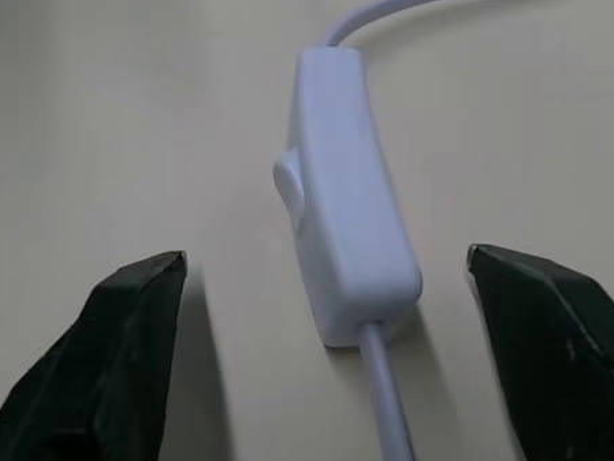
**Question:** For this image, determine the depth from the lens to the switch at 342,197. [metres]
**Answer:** Depth: 0.095 metres.

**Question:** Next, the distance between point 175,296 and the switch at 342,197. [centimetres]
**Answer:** That's roughly 3.4 centimetres.

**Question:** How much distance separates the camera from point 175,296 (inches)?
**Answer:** Around 3.6 inches.

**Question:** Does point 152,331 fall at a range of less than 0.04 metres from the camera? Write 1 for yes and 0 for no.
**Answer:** 0

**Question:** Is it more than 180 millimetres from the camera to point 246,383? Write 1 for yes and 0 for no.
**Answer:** 0

